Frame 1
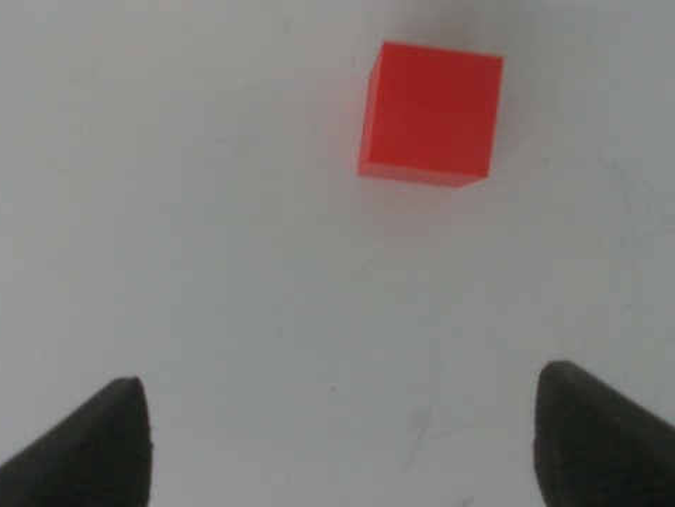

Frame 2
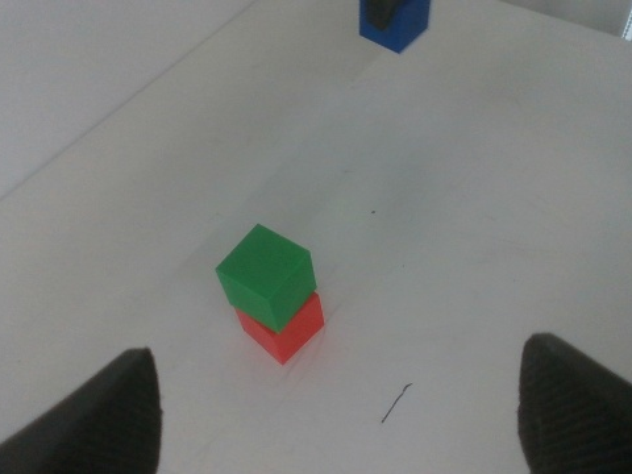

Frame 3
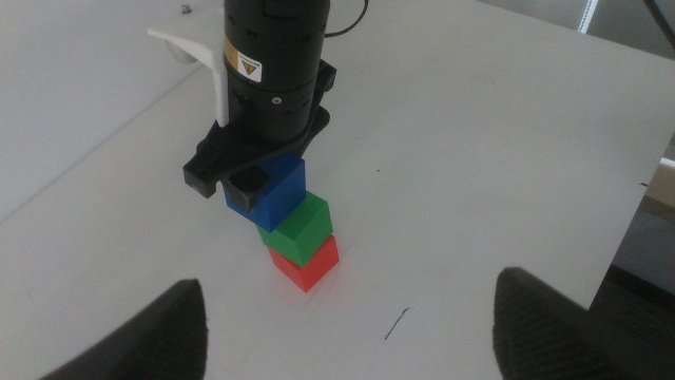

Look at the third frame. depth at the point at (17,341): 52.0 cm.
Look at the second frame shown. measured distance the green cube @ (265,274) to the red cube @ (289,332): 7.0 cm.
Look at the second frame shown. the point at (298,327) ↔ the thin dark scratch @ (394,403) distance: 9.6 cm.
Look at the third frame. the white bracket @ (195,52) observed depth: 30.3 cm.
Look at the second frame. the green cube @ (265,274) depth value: 42.0 cm.
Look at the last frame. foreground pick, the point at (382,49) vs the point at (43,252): The point at (43,252).
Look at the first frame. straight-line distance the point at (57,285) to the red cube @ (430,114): 18.8 cm.
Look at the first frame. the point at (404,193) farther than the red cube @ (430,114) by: 5.3 cm.
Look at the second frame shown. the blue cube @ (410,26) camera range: 48.2 cm.
